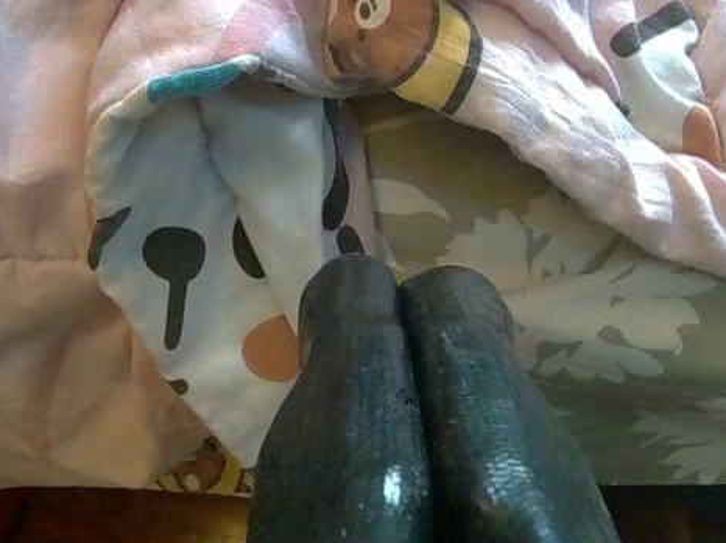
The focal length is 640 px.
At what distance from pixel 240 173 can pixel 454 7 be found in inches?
3.14

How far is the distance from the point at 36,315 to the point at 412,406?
20.2 centimetres

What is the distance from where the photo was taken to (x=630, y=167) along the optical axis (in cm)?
20.7

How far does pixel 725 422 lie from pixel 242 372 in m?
0.214

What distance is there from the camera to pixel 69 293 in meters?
0.221

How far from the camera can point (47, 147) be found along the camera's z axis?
0.202m

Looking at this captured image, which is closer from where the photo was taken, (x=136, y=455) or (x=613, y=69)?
(x=613, y=69)

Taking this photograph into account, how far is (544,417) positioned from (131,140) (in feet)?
0.420

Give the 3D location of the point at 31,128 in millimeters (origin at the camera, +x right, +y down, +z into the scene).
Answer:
(-110, -48, 203)

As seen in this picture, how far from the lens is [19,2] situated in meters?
0.213

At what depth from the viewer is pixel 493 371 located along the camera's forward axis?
0.217ft

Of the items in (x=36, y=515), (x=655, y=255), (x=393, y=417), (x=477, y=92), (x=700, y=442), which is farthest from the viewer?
(x=36, y=515)

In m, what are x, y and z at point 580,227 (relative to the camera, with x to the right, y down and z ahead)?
(0.080, -0.016, 0.232)

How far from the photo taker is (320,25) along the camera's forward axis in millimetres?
187

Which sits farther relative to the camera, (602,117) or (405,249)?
(405,249)

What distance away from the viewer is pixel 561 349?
24.5 centimetres

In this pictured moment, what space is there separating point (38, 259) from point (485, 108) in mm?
158

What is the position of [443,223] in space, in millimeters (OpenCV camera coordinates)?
(30, -19, 239)

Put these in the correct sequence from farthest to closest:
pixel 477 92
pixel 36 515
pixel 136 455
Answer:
pixel 36 515
pixel 136 455
pixel 477 92

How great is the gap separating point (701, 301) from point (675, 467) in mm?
140

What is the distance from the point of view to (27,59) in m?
0.208

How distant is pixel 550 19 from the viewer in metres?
0.193

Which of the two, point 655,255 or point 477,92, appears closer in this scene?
point 477,92
